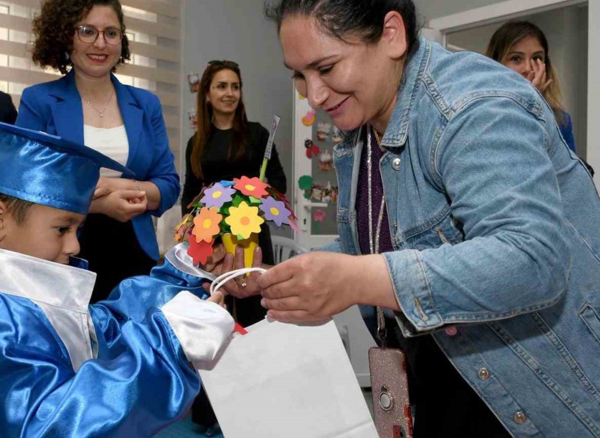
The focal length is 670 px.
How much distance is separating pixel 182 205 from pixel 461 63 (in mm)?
2731

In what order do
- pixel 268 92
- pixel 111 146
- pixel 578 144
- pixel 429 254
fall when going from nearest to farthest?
1. pixel 429 254
2. pixel 111 146
3. pixel 268 92
4. pixel 578 144

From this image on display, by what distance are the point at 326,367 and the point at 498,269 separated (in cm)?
37

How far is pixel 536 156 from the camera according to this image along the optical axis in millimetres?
884

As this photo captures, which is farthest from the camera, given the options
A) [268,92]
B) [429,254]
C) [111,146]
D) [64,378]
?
[268,92]

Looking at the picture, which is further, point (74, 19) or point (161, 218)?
point (161, 218)

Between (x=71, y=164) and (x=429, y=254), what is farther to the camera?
(x=71, y=164)

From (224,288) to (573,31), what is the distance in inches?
226

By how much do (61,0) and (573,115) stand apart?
4971 mm

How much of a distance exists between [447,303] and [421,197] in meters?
0.21

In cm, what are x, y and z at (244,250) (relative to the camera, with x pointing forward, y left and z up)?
(121, 10, -6)

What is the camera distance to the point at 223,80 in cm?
362

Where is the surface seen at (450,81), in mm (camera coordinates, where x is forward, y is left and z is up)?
(1019, -224, 206)

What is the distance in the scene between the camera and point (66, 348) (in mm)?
1197

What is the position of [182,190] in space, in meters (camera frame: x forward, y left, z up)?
(4.43, 0.78, 0.19)

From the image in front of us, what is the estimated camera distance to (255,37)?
4.93 metres

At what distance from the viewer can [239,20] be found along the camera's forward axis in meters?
4.82

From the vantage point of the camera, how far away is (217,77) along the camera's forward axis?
364 cm

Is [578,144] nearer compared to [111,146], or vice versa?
[111,146]

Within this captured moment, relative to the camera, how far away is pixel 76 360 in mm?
1217

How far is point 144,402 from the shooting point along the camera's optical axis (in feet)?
3.35

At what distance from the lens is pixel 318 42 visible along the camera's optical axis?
1045mm

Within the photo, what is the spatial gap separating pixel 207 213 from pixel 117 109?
1.22 meters
